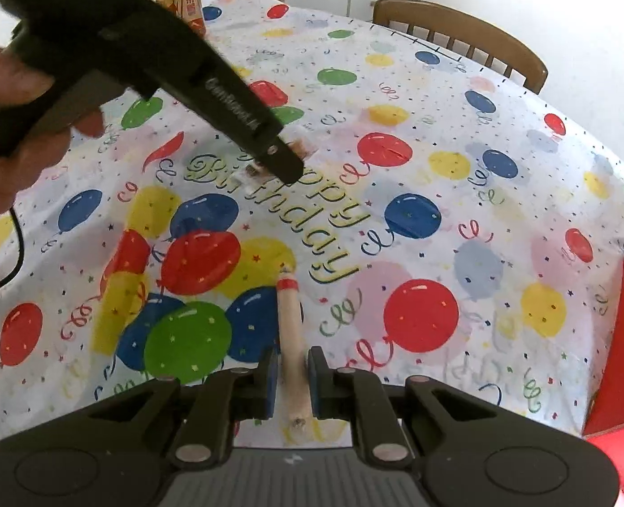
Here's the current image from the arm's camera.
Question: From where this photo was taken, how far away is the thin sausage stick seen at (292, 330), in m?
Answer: About 0.142 metres.

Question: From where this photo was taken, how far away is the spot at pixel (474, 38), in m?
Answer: About 0.608 metres.

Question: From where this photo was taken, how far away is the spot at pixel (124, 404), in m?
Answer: About 0.066 metres.

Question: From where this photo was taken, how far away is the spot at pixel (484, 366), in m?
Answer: About 0.166 metres.

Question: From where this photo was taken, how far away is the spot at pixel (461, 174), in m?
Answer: About 0.260 metres.

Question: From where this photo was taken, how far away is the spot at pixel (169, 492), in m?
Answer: About 0.040 metres.

